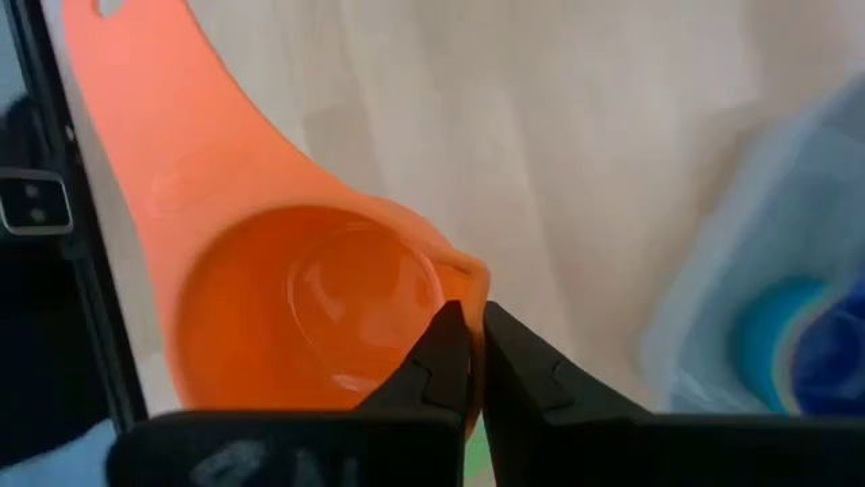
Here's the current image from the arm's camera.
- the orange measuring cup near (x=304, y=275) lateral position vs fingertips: 0.05 m left.
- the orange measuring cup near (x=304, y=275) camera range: 0.13 m.
